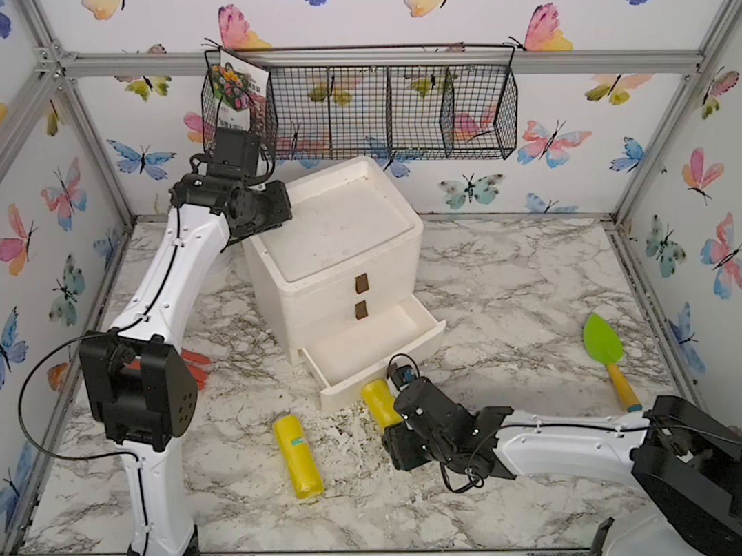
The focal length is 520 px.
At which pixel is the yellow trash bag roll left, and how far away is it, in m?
(308, 481), 0.813 m
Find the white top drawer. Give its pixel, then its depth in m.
(360, 280), 0.855 m
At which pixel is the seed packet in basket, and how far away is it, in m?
(236, 85), 0.897 m
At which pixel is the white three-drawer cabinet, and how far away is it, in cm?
(338, 280), 82.4 cm
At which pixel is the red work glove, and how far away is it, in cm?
(198, 363), 99.2 cm
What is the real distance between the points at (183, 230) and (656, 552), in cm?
62.8
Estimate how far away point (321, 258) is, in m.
0.845
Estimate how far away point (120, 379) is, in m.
0.546
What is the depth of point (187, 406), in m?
0.561
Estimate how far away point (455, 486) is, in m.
0.847
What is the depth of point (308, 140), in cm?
112.9
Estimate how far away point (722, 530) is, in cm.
43.5
